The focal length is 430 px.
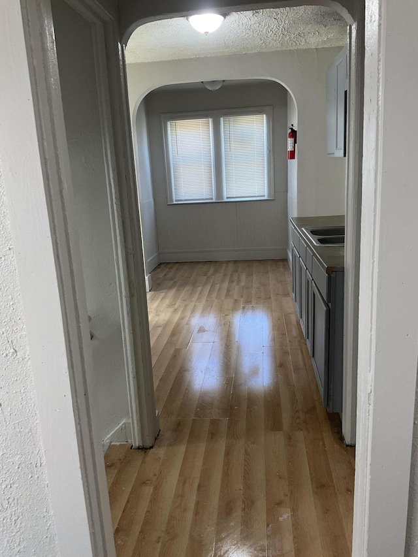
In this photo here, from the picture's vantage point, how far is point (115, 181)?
201 centimetres

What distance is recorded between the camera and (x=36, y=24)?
891 mm

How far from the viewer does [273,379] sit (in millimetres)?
3014

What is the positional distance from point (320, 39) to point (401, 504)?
13.5 ft

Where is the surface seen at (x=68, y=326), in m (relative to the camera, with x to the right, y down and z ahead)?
(-0.33, 0.11, 1.00)

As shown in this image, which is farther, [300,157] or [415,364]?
[300,157]

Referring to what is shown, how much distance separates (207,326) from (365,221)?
3272 mm

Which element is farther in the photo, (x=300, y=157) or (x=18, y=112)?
(x=300, y=157)

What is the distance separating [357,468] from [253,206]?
5791 mm

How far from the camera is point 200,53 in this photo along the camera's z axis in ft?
14.1

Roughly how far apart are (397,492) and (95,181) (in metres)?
1.74

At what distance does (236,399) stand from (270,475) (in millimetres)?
734

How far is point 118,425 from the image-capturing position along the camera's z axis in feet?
7.72

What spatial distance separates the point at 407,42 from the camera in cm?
80

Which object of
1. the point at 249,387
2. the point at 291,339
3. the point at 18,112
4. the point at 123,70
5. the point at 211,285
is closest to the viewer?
the point at 18,112

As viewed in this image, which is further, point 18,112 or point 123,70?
point 123,70

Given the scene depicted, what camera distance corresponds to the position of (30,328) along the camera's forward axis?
38.8 inches

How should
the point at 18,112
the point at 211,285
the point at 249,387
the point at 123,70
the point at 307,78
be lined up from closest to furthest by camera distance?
1. the point at 18,112
2. the point at 123,70
3. the point at 249,387
4. the point at 307,78
5. the point at 211,285

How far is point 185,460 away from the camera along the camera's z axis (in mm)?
2223

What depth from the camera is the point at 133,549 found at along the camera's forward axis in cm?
170

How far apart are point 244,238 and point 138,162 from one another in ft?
6.76

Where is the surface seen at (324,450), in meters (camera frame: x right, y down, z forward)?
(0.60, 0.89, 2.23)

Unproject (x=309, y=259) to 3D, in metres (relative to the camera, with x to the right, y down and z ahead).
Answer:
(0.70, -0.13, 2.97)
